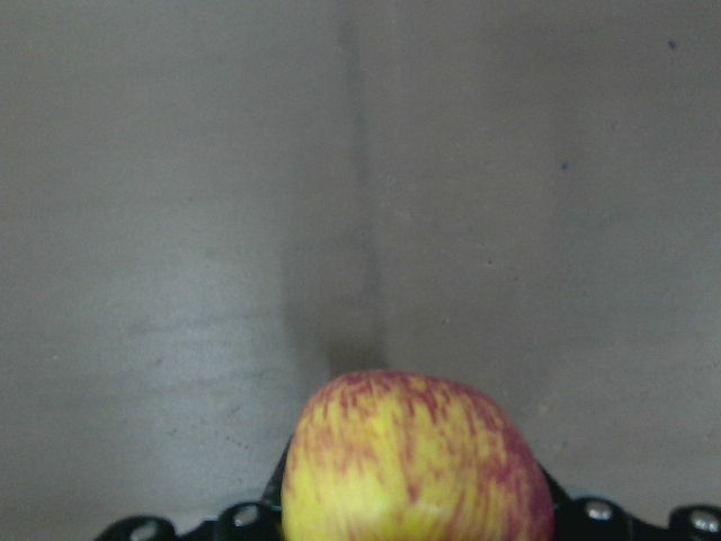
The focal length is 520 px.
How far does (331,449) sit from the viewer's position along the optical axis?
0.382ft

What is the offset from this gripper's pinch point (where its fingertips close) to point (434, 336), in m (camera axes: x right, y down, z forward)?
(0.011, -0.037, 0.006)

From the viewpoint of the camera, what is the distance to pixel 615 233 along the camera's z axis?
0.163 meters

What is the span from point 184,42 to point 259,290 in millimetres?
78

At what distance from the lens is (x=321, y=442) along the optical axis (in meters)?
0.119

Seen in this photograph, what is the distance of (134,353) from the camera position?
168mm

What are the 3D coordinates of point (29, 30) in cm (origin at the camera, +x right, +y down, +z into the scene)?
(-10.0, -7.3, 15.6)

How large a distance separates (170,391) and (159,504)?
39 mm

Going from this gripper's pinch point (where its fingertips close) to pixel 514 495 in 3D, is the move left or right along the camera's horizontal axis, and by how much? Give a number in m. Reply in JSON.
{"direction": "right", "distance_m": 0.021}

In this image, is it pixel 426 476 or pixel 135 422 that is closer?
pixel 426 476

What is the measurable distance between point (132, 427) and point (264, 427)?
0.142ft

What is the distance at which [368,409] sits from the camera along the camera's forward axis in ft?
0.397

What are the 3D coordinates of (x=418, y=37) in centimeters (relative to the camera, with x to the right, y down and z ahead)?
(1.7, -7.0, 15.7)

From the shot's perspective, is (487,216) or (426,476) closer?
(426,476)

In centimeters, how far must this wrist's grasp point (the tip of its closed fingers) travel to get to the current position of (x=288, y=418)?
3.8

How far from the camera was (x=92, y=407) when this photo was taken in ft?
0.557

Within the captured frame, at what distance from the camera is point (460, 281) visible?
0.541 ft

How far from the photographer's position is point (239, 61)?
157 millimetres

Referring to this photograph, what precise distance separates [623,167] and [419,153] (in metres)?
0.063

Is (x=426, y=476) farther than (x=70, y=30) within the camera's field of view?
No

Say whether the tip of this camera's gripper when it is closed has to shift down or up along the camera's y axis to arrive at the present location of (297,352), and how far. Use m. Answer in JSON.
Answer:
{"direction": "up", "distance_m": 0.032}

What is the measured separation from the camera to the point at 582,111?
0.159 m

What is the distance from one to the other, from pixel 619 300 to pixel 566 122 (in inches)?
2.29

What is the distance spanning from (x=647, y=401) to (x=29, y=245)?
20.3cm

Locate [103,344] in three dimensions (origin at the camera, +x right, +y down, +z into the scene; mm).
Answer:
(-83, 23, 167)
